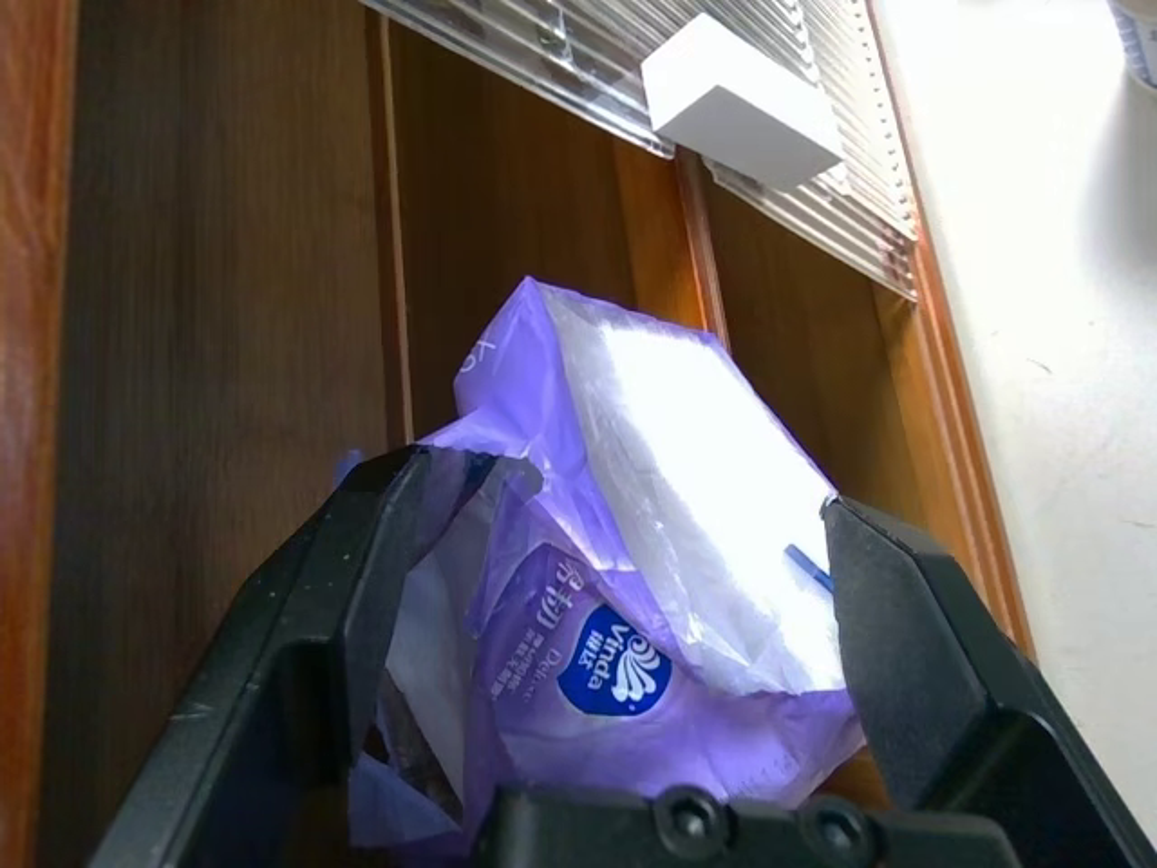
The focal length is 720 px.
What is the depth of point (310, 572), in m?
0.074
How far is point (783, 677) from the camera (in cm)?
10.0
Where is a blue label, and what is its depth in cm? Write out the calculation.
Position in the image: (617, 677)
Edges: (577, 643), (650, 708)
Span in the image = sqrt((650 - 577)**2 + (708 - 643)**2) = 98 px
True span ~ 1.4 cm
Distance = focal length * true span / span in the image = 720 * 1.4 / 98 = 10.3 cm
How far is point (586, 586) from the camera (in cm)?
10.0
